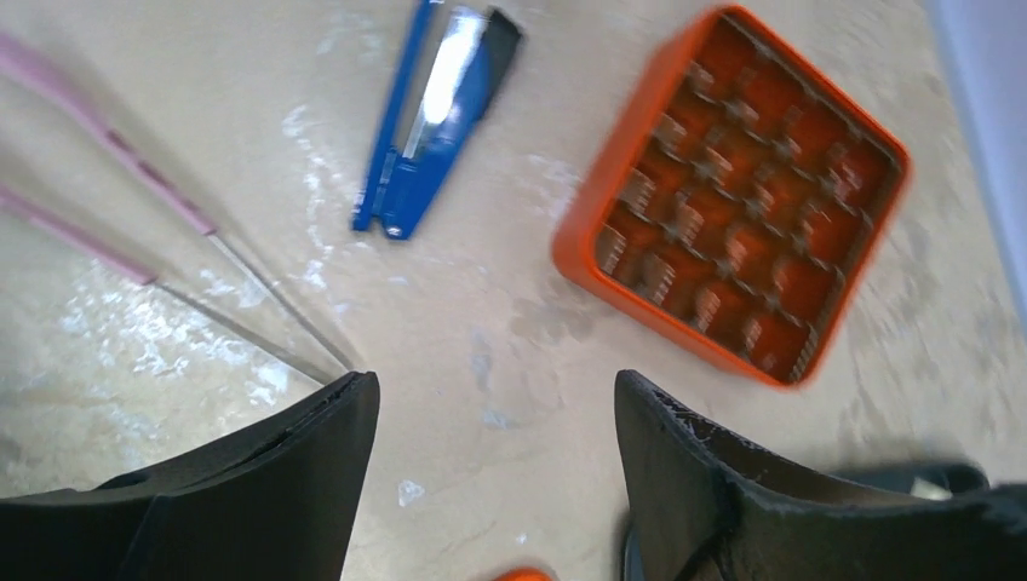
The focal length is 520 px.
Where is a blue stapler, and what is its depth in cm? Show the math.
Location: (462, 41)
Edges: (386, 107), (470, 133)
Apparent size = √((470 − 386)² + (133 − 107)²) = 88 px
True size ≈ 4.8 cm
Distance = focal length × true size / apparent size = 520 × 4.8 / 88 = 28.4 cm
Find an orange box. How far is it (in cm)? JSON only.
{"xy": [793, 168], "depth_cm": 34.0}
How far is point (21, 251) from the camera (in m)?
0.266
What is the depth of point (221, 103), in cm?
28.6
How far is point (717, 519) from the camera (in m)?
0.073
